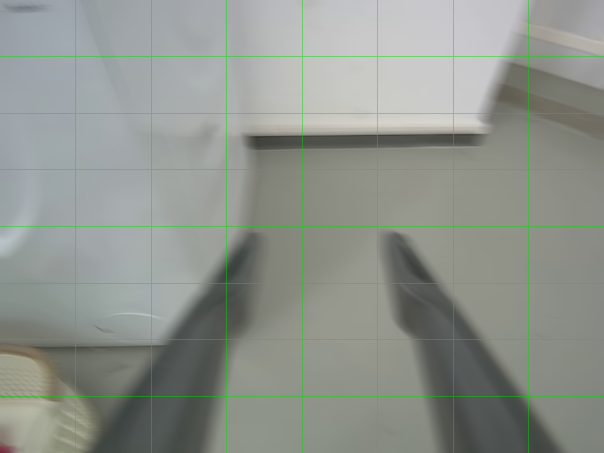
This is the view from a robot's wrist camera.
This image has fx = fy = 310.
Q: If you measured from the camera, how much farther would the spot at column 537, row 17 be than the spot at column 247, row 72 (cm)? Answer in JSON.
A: {"answer_cm": 30}
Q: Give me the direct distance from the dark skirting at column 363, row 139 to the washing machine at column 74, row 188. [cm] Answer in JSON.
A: {"answer_cm": 77}
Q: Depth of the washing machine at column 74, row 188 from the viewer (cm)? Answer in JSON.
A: {"answer_cm": 26}
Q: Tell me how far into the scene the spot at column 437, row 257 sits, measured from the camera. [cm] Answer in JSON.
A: {"answer_cm": 63}
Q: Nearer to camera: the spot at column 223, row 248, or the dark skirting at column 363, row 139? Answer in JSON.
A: {"answer": "spot at column 223, row 248"}
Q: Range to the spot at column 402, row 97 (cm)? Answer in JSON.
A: {"answer_cm": 81}
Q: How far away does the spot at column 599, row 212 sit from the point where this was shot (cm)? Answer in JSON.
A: {"answer_cm": 71}
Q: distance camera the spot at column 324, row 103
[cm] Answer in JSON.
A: {"answer_cm": 83}
